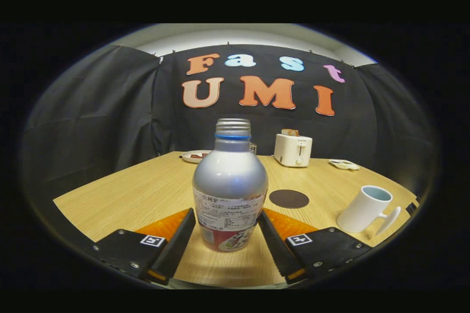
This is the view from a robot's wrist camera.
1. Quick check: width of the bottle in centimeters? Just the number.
7
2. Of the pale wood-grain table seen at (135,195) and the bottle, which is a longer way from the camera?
pale wood-grain table
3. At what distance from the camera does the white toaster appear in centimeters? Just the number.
53
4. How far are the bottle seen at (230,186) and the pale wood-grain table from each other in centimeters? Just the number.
30
